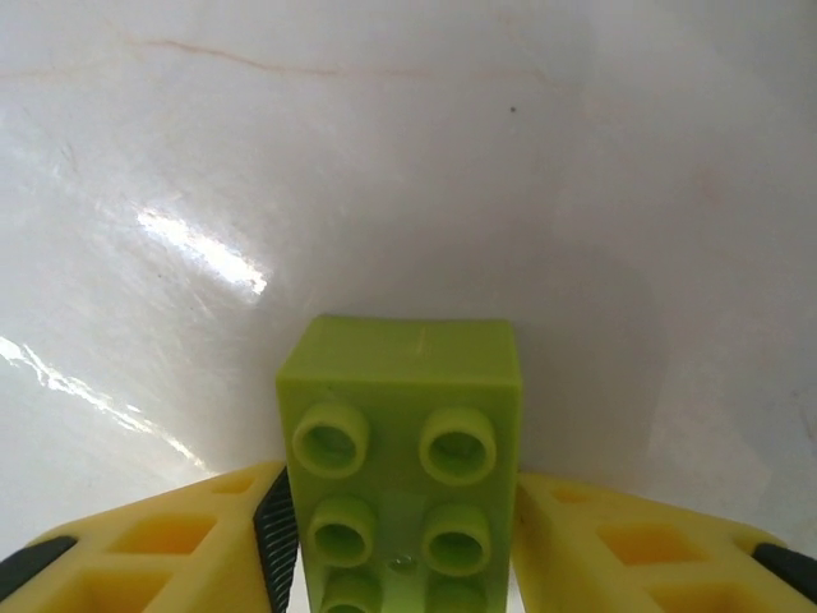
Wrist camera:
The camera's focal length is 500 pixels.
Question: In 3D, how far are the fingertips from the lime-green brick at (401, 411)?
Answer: About 1.4 inches from the lime-green brick at (401, 411).

